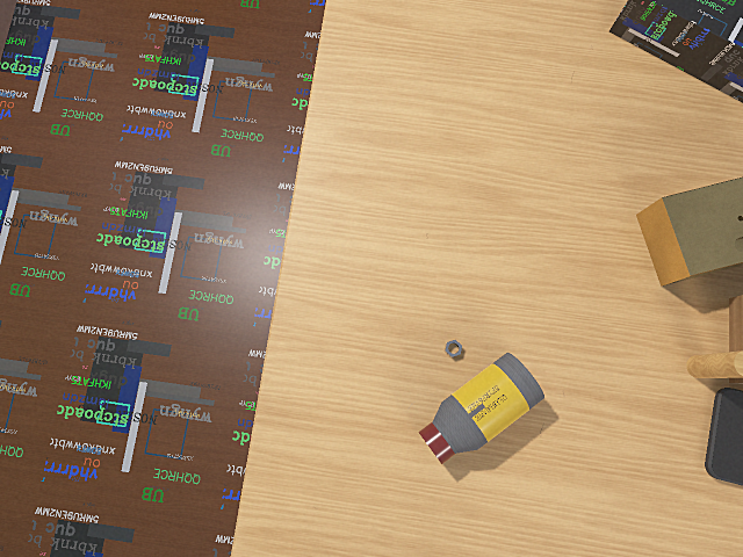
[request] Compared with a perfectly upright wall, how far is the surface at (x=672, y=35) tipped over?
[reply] 0°
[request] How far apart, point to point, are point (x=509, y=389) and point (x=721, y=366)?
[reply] 158 millimeters
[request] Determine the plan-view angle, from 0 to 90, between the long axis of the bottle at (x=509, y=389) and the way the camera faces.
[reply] 58°
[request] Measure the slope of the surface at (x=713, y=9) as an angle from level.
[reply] 0°
